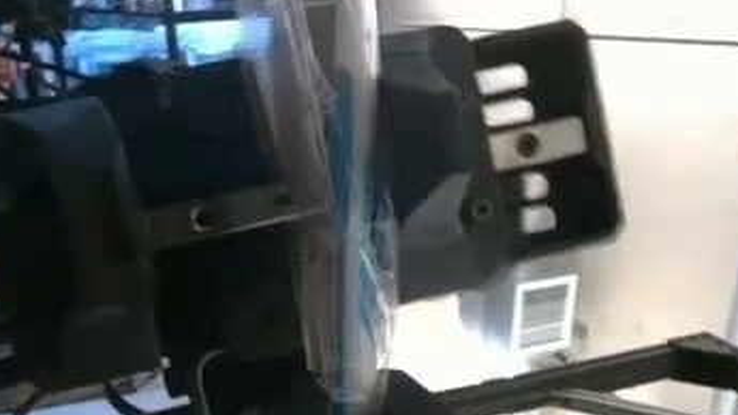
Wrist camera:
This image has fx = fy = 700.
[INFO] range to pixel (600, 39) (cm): 299
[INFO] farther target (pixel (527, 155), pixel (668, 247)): pixel (668, 247)
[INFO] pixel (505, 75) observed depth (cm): 19
